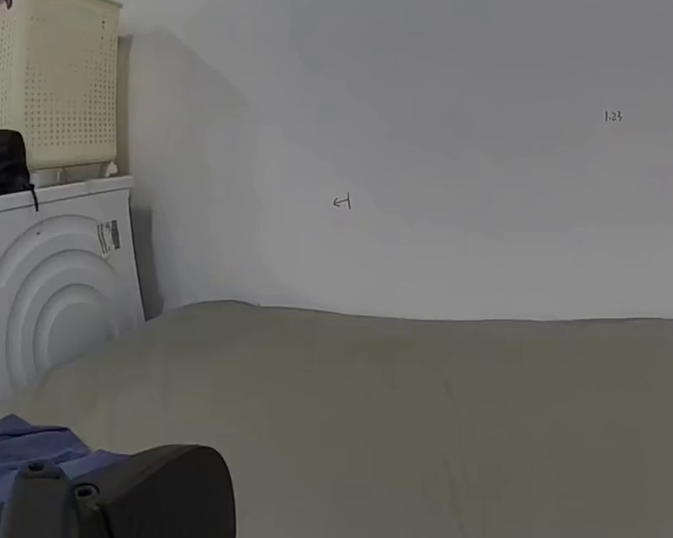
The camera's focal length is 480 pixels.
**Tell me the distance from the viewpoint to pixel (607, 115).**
88.4 cm

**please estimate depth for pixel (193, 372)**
87.1 cm

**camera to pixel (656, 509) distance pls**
37.0 cm

